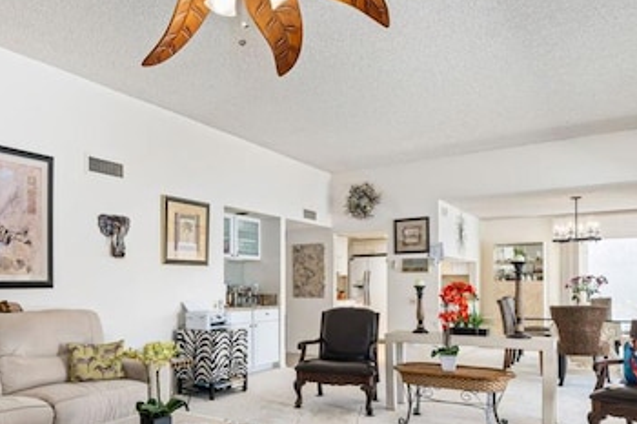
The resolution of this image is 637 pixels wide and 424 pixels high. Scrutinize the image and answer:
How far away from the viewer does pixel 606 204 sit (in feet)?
29.9

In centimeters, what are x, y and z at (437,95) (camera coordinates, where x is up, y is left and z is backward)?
(106, -108, -520)

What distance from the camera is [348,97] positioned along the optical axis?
516cm

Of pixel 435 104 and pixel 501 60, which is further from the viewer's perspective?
pixel 435 104

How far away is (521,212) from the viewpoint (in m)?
9.64

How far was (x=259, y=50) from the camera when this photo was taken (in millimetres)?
4114

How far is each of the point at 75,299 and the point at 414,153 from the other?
16.0 feet

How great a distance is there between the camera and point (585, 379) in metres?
6.57

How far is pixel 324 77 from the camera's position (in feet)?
15.3

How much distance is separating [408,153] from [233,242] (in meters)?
2.71

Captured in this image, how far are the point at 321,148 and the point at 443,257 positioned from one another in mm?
2447

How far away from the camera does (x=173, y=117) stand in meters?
5.53

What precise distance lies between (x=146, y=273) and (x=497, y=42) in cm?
362

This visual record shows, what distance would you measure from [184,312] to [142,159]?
166 centimetres

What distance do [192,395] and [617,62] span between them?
4.85 meters

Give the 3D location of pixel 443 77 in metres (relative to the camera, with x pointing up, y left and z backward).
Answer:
(1.12, -1.03, -4.78)

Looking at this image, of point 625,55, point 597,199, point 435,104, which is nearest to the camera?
point 625,55

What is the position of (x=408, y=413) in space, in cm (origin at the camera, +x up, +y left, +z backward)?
(-171, -74, -424)

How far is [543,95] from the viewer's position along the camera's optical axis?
5.31m

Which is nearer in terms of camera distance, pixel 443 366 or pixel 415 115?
pixel 443 366

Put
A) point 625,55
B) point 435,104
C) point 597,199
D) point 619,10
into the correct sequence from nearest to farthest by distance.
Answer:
point 619,10, point 625,55, point 435,104, point 597,199

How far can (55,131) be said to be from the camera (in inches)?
169
